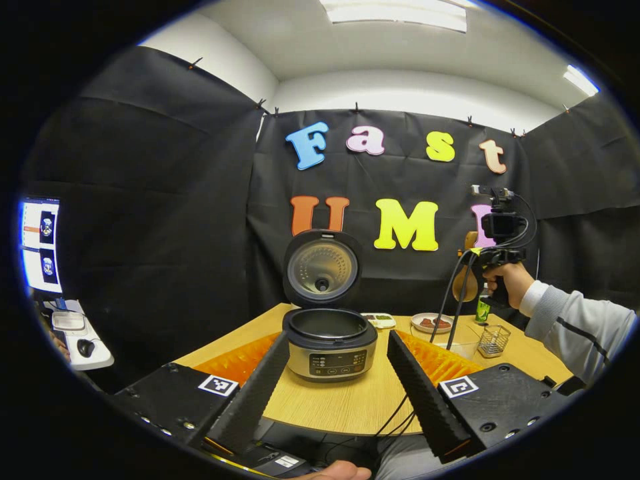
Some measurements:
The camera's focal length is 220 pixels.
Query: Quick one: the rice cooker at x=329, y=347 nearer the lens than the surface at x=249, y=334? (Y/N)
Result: Y
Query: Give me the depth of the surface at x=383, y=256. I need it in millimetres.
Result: roughly 1032mm
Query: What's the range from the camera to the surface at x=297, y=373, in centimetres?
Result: roughly 40cm
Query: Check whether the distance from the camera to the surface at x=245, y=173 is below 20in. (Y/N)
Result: N
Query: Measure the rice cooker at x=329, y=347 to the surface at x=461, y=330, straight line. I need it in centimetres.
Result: roughly 61cm
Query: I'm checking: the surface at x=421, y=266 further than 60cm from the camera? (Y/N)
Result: Y
